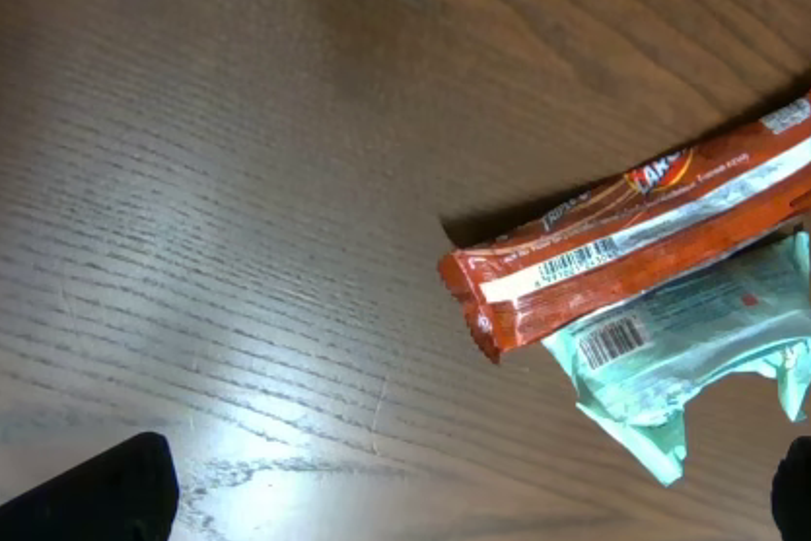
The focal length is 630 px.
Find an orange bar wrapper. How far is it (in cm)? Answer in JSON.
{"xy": [693, 205], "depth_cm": 24.4}
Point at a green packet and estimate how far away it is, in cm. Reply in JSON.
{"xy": [728, 322], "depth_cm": 24.4}
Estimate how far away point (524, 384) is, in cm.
27.9
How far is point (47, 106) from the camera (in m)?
0.20
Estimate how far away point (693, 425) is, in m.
0.31
